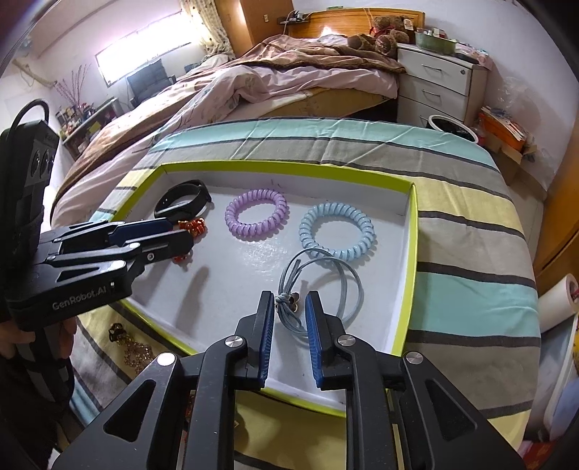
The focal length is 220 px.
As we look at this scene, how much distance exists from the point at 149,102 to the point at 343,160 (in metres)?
1.826

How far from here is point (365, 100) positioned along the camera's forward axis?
83.2 cm

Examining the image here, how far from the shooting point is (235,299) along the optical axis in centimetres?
14.6

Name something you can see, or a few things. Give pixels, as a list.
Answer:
- gold chain (138,353)

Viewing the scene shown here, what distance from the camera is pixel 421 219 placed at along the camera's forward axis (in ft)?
0.512

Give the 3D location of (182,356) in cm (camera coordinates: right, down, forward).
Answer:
(-7.4, 8.0, 12.9)

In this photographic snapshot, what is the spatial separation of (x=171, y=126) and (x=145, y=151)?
108mm

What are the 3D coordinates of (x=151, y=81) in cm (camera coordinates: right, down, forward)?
(-150.9, -178.0, 161.5)

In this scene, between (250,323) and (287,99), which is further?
(287,99)

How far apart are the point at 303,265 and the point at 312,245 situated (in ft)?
0.055

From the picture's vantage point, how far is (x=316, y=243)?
154mm

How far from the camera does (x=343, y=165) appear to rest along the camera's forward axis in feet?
0.685

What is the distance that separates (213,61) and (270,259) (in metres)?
2.697

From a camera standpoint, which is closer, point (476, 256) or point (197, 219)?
point (476, 256)

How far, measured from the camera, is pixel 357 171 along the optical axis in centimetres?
15.3

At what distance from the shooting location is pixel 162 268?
174mm

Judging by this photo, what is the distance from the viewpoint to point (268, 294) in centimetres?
11.3

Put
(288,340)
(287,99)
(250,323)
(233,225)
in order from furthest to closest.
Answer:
(287,99) > (233,225) > (288,340) > (250,323)
